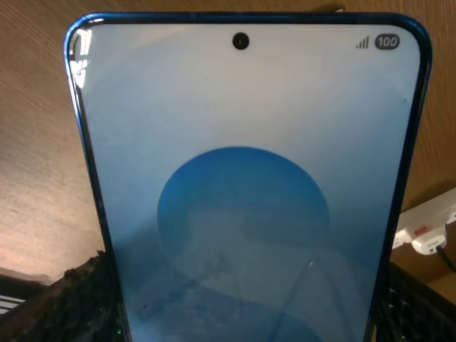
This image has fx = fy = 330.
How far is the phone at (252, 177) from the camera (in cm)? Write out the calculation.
True span ≈ 7.4 cm
Edges: (90, 177), (406, 177)
Span in pixels = 406 - 90 = 316 px
Depth = focal length * true span / span in pixels = 330 * 7.4 / 316 = 7.7 cm
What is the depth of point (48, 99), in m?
0.247
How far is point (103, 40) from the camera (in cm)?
6.6
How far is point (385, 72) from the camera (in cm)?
6.6
